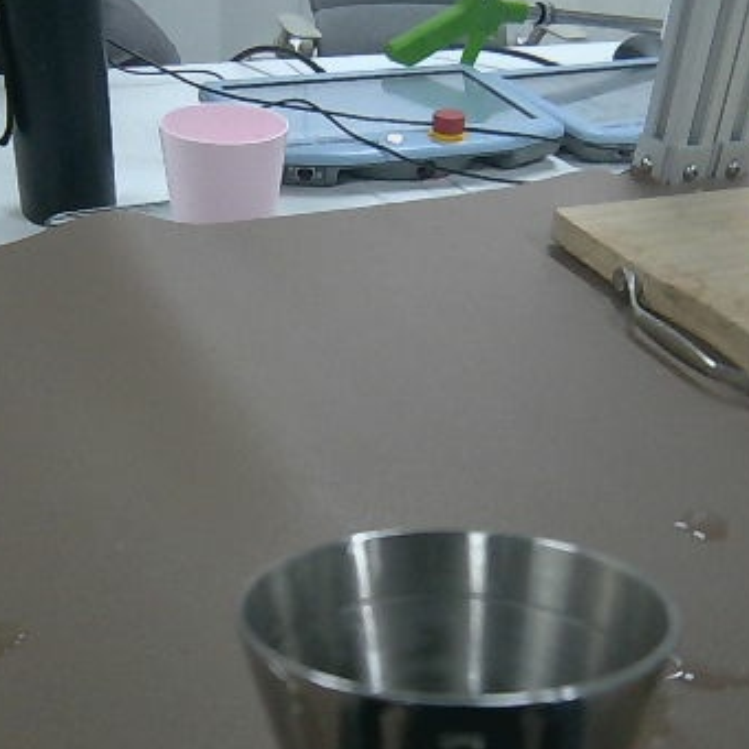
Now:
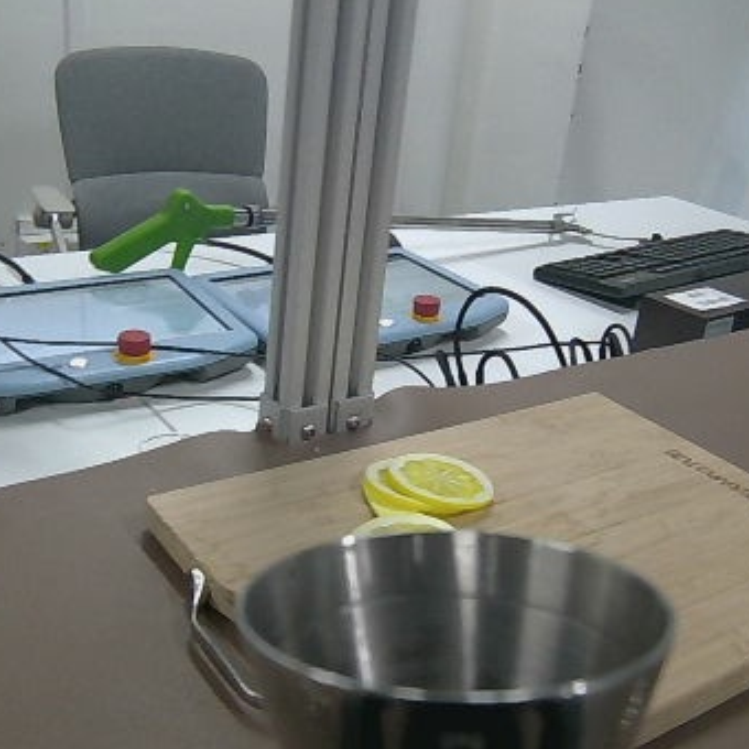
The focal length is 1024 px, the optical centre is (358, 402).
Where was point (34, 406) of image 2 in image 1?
[350, 180]
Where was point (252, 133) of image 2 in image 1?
out of view
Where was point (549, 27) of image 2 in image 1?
out of view
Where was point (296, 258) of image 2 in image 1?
out of view
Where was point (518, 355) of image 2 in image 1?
out of view
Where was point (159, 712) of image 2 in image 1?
[621, 379]
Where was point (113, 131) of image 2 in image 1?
out of view
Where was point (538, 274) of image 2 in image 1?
out of view
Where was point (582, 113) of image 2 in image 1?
out of view
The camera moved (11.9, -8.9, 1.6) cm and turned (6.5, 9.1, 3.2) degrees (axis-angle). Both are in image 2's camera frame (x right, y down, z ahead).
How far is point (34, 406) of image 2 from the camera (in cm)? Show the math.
Match in image 1: (350, 180)
Lens distortion: small
Without the rotation = (350, 180) rotated by (-6.5, -9.1, -3.2) degrees = (178, 302)
Parallax in x = 178 - 34 = 144 px
Pixels from centre = 178 - 358 = -180 px
Depth = (focal length × move right - pixels from centre × move ahead) / parallax = (1024 × 11.9 - (-180) × 1.6) / 144 = (12185.6 - (-288)) / 144 = 12473.6 / 144 = 86.6 cm
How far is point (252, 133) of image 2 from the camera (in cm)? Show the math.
Match in image 1: out of view, so can't triangulate
Depth ≈ 216.7 cm
